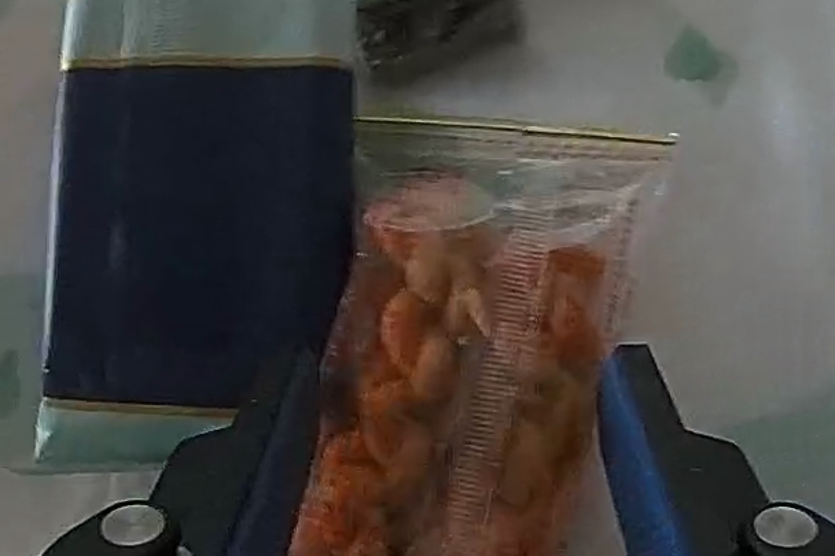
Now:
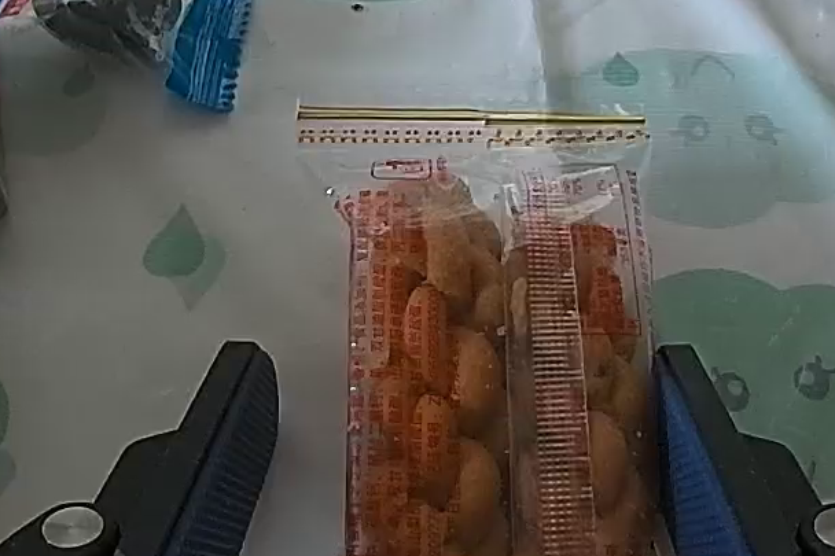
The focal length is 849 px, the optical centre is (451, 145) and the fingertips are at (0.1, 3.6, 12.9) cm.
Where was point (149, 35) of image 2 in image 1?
out of view
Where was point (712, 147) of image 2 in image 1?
out of view
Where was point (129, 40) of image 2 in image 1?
out of view
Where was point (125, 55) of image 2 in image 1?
out of view
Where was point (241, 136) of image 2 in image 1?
out of view
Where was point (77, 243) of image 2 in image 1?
[597, 56]
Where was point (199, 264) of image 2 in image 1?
[716, 70]
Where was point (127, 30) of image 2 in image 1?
out of view
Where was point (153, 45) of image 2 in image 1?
out of view
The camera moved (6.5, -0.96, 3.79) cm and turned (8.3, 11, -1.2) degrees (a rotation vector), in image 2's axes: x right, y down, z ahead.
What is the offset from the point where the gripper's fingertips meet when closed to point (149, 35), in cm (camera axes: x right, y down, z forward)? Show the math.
Match in image 1: out of view, so can't triangulate
Estimated depth ~ 16.1 cm
Right of the camera ~ -6.1 cm
Down from the camera ~ -2.2 cm
Offset = (right, down, depth) - fingertips = (-6.1, -2.2, 16.1) - (0.1, 3.6, 12.9) = (-6.2, -5.8, 3.2) cm
Between the fingers? no
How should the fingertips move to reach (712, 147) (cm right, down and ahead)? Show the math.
Match in image 1: out of view, so can't triangulate
Estimated depth ~ 15.8 cm
Right of the camera = (x - centre x) * depth / focal length = (712 - 451) * 15.8 / 849 = 4.9 cm
Down from the camera = (y - centre y) * depth / focal length = (147 - 145) * 15.8 / 849 = 0.0 cm
Offset = (right, down, depth) - fingertips = (4.9, 0.0, 15.8) - (0.1, 3.6, 12.9) = (4.8, -3.6, 2.9) cm
Between the fingers? no
